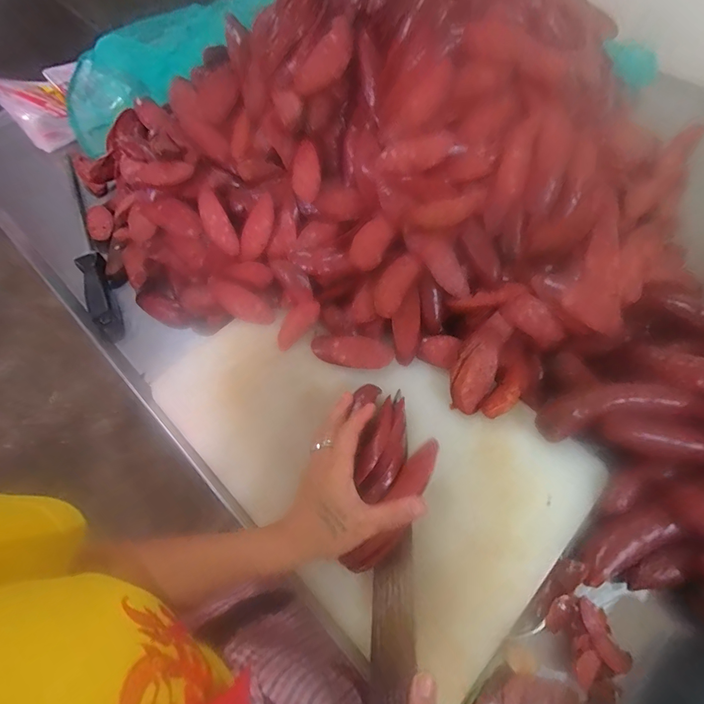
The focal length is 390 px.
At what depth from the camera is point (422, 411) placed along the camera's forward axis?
1.483 ft

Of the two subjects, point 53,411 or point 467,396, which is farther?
point 53,411

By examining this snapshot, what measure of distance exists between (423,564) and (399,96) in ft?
1.650

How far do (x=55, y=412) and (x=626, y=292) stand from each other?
1.674 meters

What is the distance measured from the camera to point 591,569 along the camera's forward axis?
365 mm

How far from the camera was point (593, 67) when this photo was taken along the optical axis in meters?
0.507

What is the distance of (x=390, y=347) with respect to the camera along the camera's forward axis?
478 mm

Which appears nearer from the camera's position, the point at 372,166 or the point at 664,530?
the point at 664,530

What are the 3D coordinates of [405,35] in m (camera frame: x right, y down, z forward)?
(0.060, -0.350, 0.435)

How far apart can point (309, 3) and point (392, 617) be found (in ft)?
2.161

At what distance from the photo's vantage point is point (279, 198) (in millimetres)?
492

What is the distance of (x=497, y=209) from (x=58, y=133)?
774mm

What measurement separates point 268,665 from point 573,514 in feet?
1.034

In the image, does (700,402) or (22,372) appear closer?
(700,402)

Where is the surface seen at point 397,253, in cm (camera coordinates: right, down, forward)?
(5.4, -11.6, 46.4)

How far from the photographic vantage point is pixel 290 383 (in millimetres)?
478

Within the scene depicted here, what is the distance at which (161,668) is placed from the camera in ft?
0.627

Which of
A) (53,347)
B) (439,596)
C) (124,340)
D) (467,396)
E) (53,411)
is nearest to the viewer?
(439,596)

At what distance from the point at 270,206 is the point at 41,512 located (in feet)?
1.267

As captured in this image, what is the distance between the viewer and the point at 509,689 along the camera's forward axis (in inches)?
13.60

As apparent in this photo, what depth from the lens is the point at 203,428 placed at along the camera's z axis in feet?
1.530

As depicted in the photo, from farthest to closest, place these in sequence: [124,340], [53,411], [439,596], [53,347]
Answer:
1. [53,347]
2. [53,411]
3. [124,340]
4. [439,596]

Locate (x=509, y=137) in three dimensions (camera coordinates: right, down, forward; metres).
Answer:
(0.182, -0.248, 0.453)
